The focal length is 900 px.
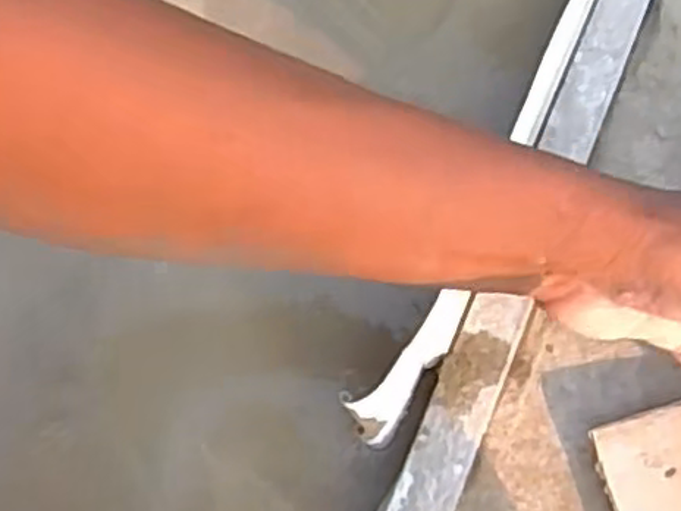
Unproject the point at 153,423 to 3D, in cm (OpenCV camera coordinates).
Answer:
(-10.0, 8.9, 51.5)

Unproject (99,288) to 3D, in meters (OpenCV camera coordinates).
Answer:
(-0.133, 0.016, 0.518)

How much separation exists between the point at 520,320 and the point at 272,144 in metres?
0.279

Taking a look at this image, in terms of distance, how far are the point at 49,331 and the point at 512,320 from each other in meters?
0.254

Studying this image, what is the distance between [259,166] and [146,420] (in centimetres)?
30.7

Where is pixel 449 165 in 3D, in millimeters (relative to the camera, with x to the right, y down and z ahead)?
(32, -27, 262)

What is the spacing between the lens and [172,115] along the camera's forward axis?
0.227 metres

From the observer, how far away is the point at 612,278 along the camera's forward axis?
0.288 metres

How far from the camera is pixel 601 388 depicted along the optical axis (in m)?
0.501

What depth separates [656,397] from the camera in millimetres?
495

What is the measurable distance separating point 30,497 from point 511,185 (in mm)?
354

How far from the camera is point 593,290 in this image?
0.296 m

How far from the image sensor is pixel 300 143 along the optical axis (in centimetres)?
24.4

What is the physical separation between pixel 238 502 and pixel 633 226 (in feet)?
0.995

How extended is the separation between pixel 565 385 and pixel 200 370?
7.91 inches

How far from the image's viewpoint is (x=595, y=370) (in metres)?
0.504

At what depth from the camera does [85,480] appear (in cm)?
51.2

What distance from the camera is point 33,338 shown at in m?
0.520
